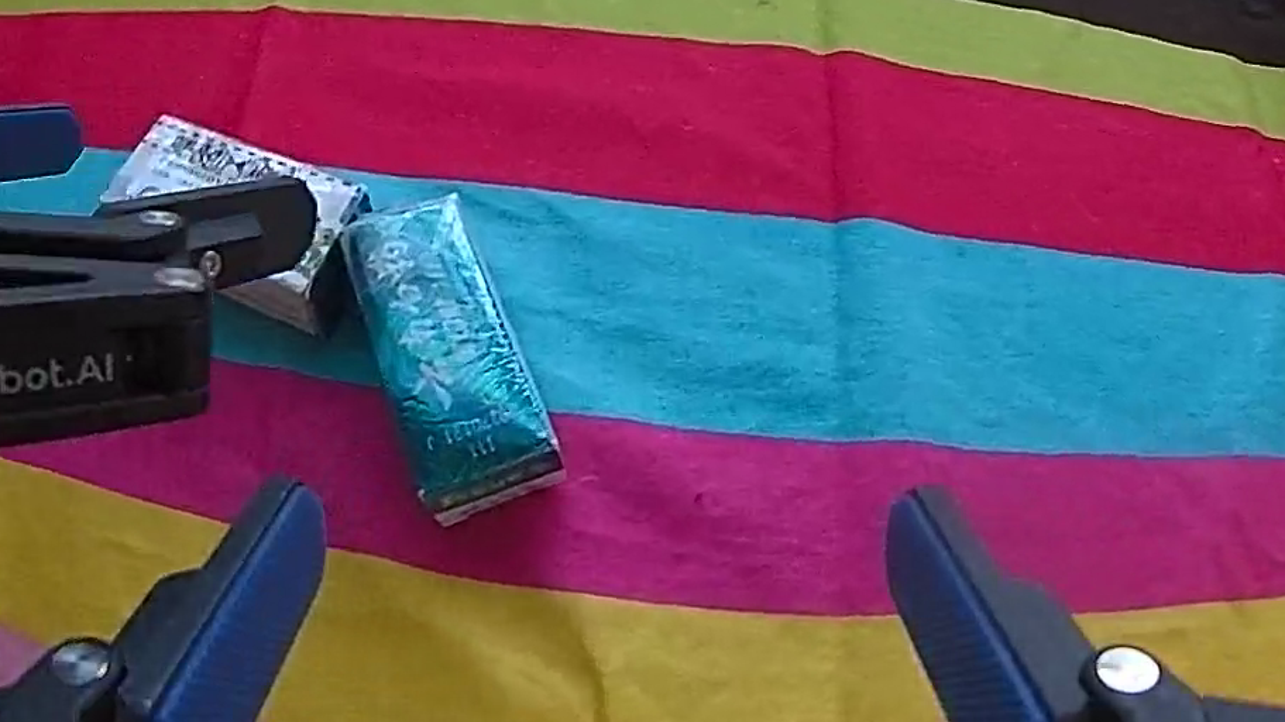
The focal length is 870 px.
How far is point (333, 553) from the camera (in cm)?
18.4
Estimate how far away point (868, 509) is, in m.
0.190
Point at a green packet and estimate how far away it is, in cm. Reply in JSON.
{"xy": [449, 360], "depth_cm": 18.0}
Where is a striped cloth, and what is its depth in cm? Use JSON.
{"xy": [965, 23], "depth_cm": 28.1}
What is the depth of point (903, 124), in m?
0.253
